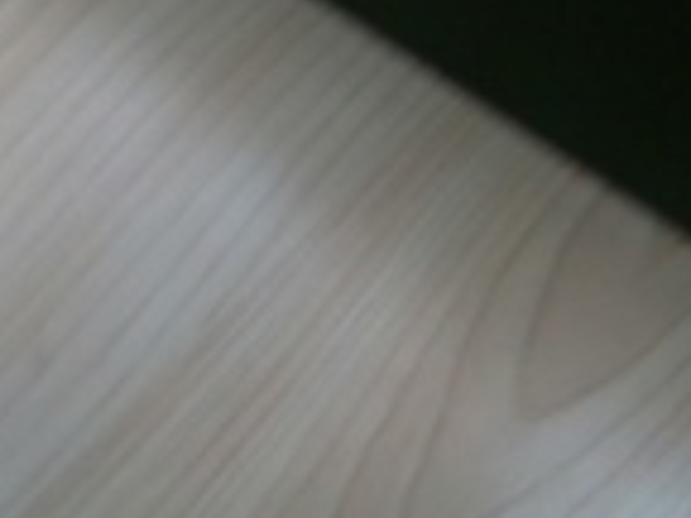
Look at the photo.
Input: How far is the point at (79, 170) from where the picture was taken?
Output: 17.8 centimetres
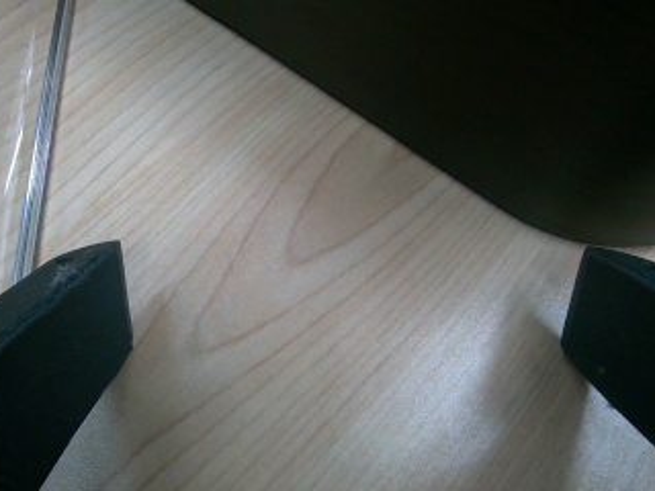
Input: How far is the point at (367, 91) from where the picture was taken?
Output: 11.1 centimetres
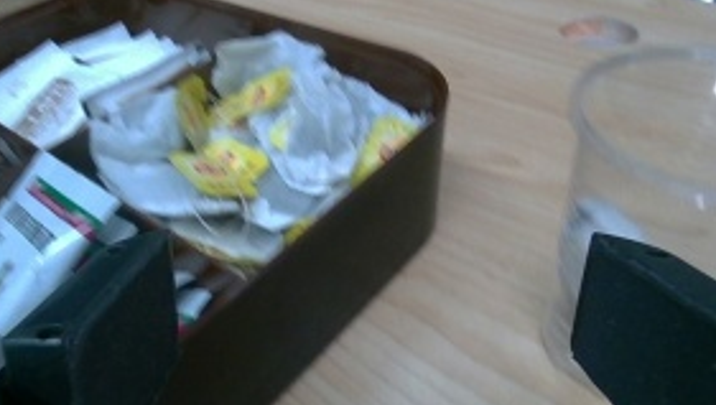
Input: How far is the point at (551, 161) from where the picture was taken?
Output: 28.2 centimetres
